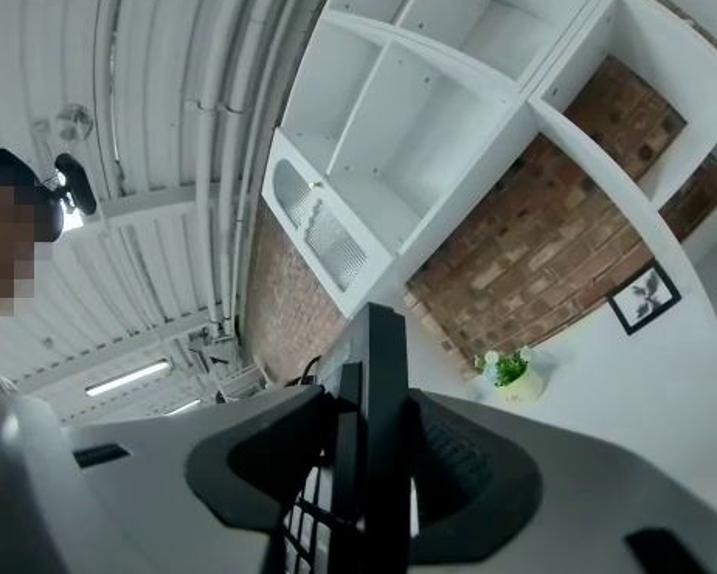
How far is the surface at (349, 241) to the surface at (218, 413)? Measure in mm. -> approximately 620 millimetres
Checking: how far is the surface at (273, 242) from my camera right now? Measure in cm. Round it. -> approximately 178 centimetres
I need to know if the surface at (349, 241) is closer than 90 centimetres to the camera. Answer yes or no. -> yes
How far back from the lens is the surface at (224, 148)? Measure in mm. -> approximately 1211 millimetres
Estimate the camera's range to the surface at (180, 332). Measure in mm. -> approximately 2861 millimetres
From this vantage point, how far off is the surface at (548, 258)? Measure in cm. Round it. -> approximately 56 centimetres
